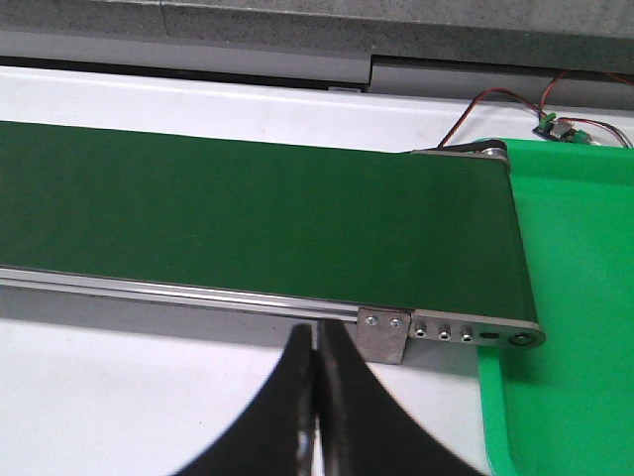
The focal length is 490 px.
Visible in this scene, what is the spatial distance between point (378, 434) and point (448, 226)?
292 millimetres

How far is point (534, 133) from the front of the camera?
0.515 m

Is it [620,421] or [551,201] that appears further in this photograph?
[551,201]

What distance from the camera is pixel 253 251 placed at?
13.04 inches

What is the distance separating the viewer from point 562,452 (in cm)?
30.8

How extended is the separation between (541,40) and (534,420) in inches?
13.99

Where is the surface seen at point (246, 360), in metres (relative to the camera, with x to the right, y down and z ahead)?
(-0.049, 0.097, 0.355)

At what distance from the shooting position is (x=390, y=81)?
56.0 cm

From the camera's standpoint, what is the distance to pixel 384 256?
12.97 inches

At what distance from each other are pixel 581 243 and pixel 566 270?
3.6cm

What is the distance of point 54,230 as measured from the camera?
1.124 ft

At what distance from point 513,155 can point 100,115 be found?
434mm

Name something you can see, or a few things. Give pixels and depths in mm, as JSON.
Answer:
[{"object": "green tray", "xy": [575, 298], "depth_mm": 381}, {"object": "belt", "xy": [259, 223], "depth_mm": 348}, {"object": "small metal bracket", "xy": [385, 336], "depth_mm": 322}, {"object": "small circuit board", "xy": [560, 128], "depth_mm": 504}]

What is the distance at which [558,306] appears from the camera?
1.237 ft

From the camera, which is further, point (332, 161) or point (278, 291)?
point (332, 161)

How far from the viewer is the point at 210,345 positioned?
0.363 meters

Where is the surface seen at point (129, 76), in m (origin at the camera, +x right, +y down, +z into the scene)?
(-0.222, -0.179, 0.590)

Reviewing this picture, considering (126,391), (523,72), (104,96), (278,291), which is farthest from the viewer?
(104,96)
